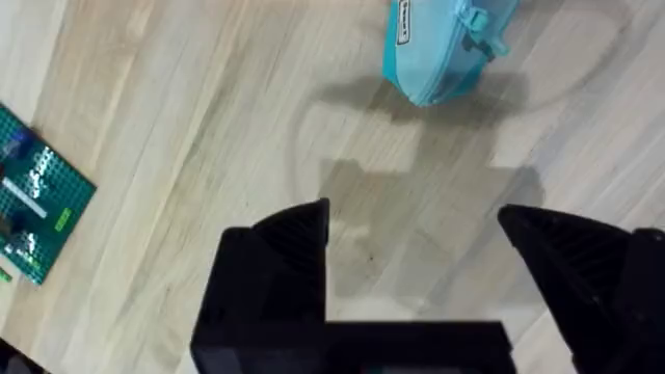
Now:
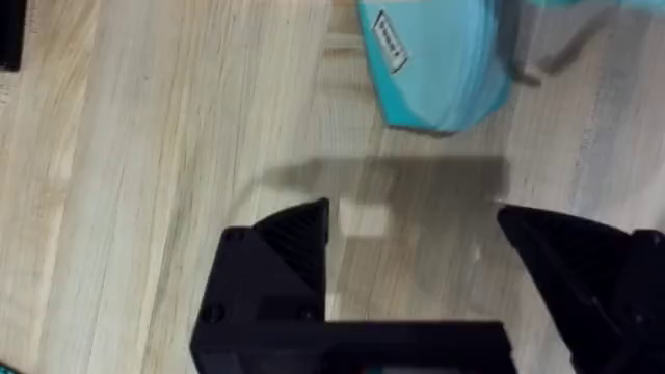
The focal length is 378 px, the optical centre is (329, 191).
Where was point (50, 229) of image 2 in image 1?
[119, 74]
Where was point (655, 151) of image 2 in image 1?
[593, 158]
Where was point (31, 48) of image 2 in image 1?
out of view
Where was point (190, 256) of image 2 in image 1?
[222, 128]
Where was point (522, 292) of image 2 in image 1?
[453, 229]
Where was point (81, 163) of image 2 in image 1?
[152, 28]
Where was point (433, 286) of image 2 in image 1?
[393, 205]
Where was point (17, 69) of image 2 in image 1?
out of view
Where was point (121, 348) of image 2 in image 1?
[156, 180]
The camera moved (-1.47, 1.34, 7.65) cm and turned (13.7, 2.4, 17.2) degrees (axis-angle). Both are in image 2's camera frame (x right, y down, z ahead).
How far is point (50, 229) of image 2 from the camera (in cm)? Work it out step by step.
In image 1: (119, 74)
Lens distortion: small
Corrected for the turn = (119, 74) rotated by (-13.7, -2.4, -17.2) degrees = (91, 234)
Disparity in x = 91 - 50 = 41 px
Pixels from centre = 91 - 329 = -238 px
Depth = (focal length * move right - pixels from centre * move ahead) / disparity = (378 * (-1.47) - (-238) * 7.65) / 41 = (-555.66 - (-1820.7)) / 41 = 1265.04 / 41 = 30.9 cm
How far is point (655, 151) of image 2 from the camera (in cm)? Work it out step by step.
In image 1: (593, 158)
Lens distortion: small
Corrected for the turn = (593, 158) rotated by (-13.7, -2.4, -17.2) degrees = (559, 176)
Disparity in x = 559 - 655 = -96 px
Pixels from centre = 559 - 329 = 230 px
Depth = (focal length * move right - pixels from centre * move ahead) / disparity = (378 * (-1.47) - 230 * 7.65) / (-96) = (-555.66 - 1759.5) / (-96) = -2315.16 / (-96) = 24.1 cm
